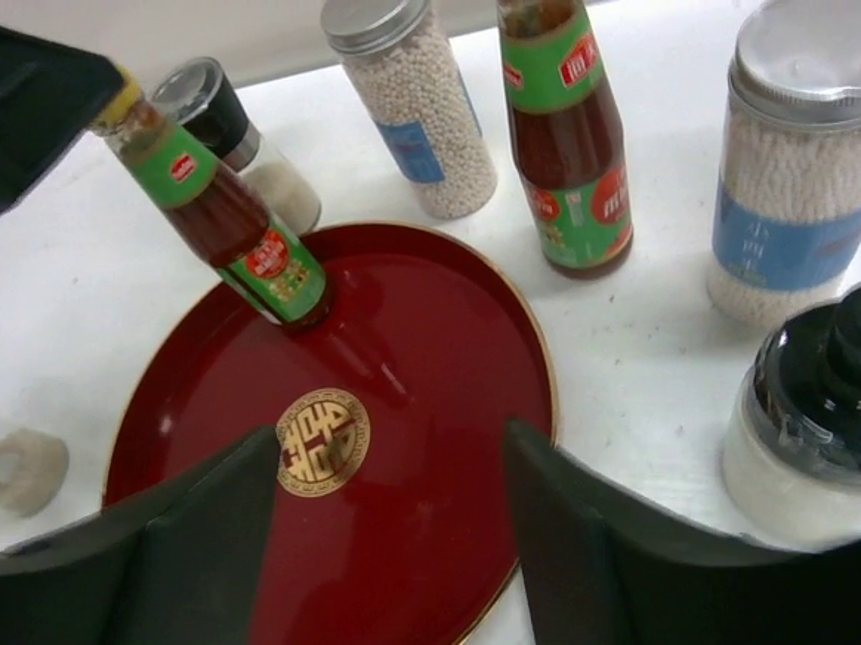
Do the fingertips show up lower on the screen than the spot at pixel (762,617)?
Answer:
no
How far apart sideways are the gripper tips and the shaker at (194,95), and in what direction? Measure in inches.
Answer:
left 4.9 inches
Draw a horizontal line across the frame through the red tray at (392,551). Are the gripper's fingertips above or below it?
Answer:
above
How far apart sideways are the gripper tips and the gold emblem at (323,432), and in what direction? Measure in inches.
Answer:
left 1.9 inches
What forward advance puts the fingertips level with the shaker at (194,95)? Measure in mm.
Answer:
approx. 272 millimetres
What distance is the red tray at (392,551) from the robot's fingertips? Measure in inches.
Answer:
approx. 7.3 inches
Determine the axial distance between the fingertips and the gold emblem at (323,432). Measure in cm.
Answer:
approx. 12.0 centimetres
